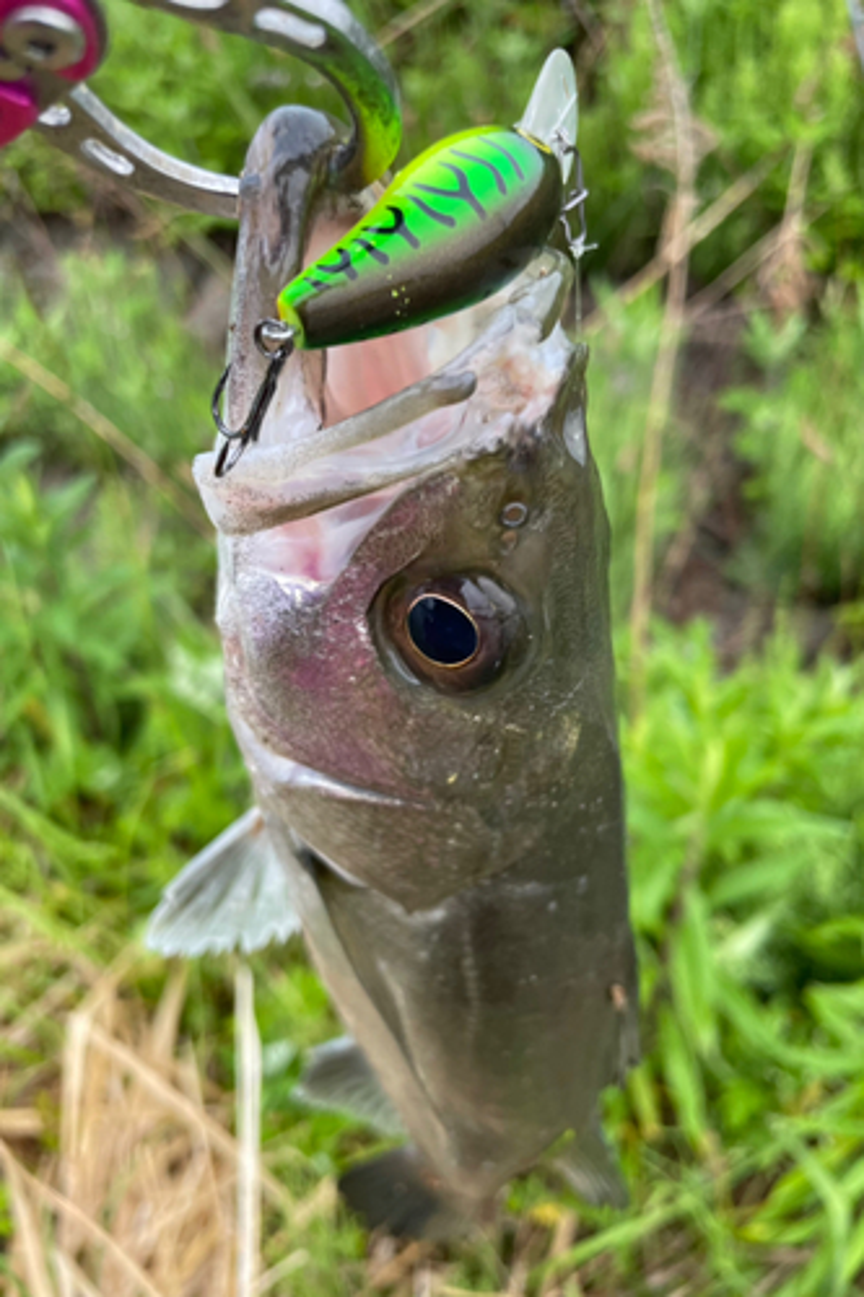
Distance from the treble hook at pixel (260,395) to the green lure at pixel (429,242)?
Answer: It comes to 3.5 centimetres.
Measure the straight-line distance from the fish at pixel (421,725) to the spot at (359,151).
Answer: About 9.2 centimetres, straight-line.
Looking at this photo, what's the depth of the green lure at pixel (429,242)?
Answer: It's 16.3 centimetres away.
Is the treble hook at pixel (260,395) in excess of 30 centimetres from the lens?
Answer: Nope.
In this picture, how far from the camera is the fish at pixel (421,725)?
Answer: Approximately 21.8 centimetres.
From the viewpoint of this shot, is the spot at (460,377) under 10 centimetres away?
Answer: Nope.
